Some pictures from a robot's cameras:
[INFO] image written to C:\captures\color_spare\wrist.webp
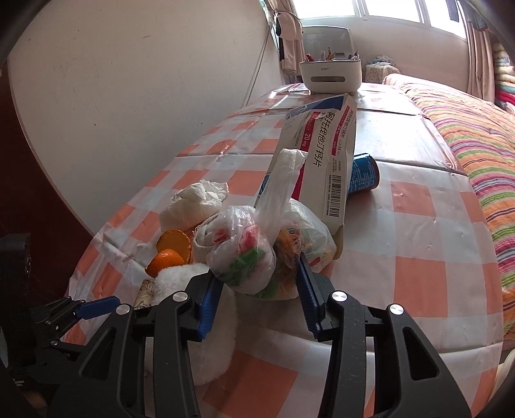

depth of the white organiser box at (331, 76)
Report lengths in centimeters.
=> 47.5 centimeters
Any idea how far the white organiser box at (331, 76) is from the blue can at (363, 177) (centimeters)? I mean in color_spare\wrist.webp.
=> 50.4 centimeters
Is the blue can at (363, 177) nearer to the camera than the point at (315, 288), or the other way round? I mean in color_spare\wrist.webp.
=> the point at (315, 288)
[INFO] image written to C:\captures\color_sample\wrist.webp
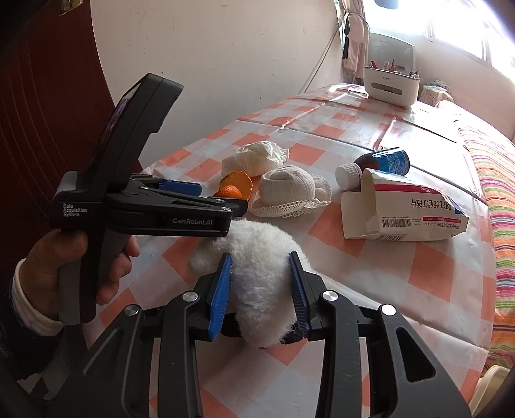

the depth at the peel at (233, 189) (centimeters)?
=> 20.9 centimeters
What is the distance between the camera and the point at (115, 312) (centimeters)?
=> 14.9 centimeters
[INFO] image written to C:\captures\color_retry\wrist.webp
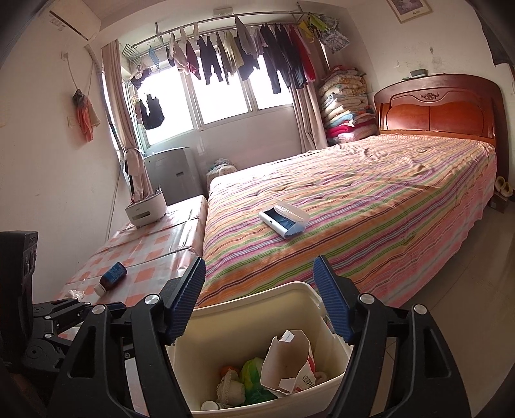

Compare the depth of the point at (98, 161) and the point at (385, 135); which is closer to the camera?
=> the point at (98, 161)
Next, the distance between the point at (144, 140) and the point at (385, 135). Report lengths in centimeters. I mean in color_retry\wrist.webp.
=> 307.8 centimeters
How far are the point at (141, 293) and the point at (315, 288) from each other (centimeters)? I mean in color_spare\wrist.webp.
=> 15.3 centimeters
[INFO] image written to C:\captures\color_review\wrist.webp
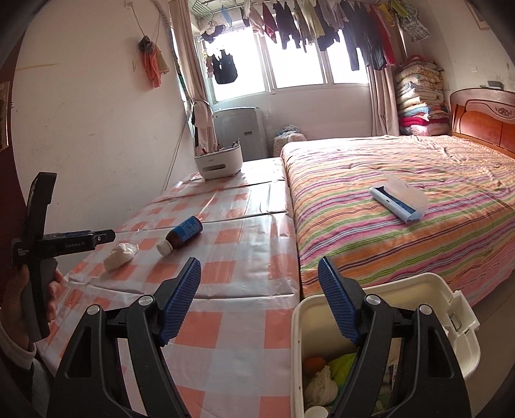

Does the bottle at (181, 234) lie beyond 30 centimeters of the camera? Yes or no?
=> yes
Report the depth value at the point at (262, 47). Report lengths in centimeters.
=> 200.2 centimeters
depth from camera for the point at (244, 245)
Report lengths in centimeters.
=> 36.8 centimeters
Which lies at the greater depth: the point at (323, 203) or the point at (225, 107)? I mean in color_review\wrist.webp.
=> the point at (225, 107)
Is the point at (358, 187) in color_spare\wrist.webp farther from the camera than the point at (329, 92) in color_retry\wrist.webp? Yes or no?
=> no
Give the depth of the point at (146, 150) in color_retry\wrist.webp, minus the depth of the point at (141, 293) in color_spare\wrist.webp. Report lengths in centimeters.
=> 228.3 centimeters
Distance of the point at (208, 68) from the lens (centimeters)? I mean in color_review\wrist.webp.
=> 151.1 centimeters
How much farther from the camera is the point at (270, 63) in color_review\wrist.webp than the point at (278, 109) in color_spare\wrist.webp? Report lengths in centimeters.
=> 162.5 centimeters
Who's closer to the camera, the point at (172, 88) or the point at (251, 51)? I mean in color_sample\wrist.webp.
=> the point at (172, 88)
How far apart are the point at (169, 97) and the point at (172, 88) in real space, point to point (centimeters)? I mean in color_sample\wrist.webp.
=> 0.7 centimeters
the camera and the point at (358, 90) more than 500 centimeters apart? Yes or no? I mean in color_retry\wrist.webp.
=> no
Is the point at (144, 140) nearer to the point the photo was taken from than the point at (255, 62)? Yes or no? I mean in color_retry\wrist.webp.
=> no
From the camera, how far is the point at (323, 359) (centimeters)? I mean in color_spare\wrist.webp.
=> 10.3 centimeters
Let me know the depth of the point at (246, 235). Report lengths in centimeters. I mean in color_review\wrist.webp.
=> 39.6 centimeters
